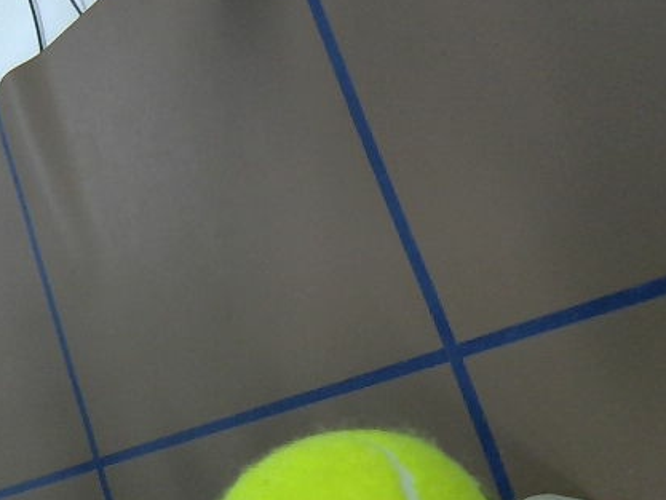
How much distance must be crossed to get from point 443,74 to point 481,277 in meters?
0.14

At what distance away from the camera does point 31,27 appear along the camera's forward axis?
89.6 centimetres

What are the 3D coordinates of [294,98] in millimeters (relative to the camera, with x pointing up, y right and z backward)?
(121, -31, -589)

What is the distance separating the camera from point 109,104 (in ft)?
2.33

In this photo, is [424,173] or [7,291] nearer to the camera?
[424,173]

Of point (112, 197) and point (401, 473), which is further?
point (112, 197)

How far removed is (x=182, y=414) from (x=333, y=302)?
206 mm

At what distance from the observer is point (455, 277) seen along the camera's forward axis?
20.78 inches

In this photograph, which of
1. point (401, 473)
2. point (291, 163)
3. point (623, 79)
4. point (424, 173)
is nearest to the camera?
point (401, 473)

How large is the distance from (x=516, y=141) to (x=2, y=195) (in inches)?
22.01

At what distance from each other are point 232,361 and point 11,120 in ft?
1.28

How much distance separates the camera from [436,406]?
1.756ft

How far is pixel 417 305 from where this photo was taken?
545 mm

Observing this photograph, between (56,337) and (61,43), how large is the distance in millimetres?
303

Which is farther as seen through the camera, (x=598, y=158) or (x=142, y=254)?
(x=142, y=254)

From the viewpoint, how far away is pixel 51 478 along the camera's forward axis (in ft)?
2.53

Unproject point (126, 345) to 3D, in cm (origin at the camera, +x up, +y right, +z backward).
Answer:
(-9.5, -20.4, -72.0)

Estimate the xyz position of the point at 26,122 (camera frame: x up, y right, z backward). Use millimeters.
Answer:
(138, -332, -784)

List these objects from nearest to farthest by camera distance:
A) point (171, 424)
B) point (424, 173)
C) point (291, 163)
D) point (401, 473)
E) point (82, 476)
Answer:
point (401, 473)
point (424, 173)
point (291, 163)
point (171, 424)
point (82, 476)

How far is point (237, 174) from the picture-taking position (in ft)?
2.05

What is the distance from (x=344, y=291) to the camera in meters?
0.58

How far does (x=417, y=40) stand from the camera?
0.53 m

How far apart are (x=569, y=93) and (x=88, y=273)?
497 mm
